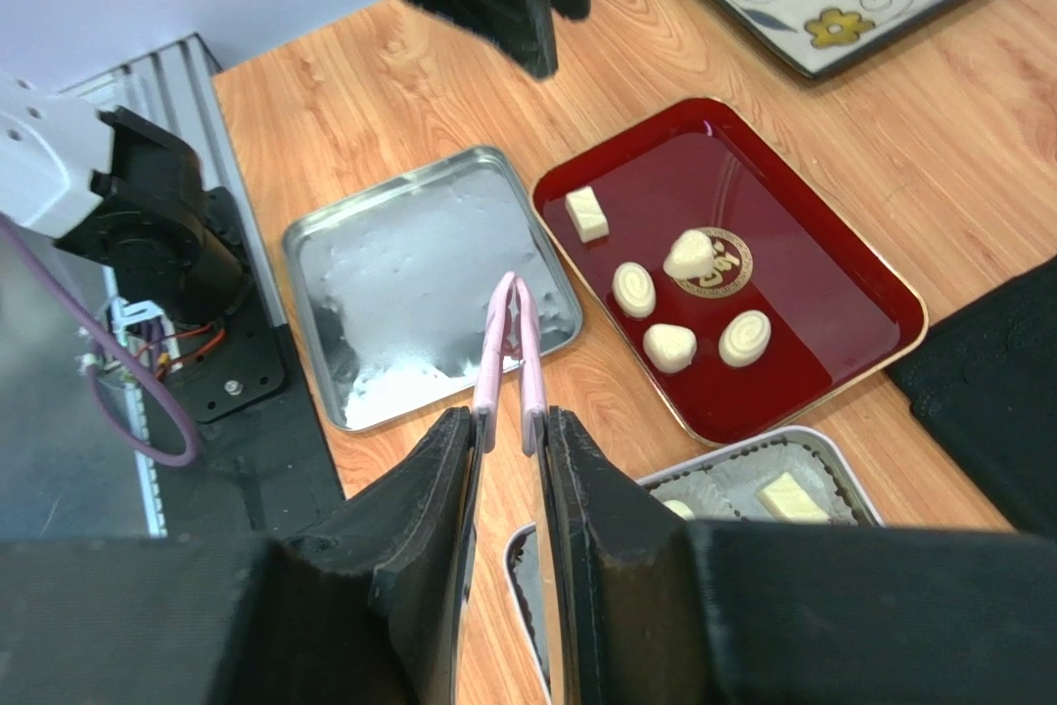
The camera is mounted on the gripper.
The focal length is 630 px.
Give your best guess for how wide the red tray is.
My estimate is 16.1 cm.
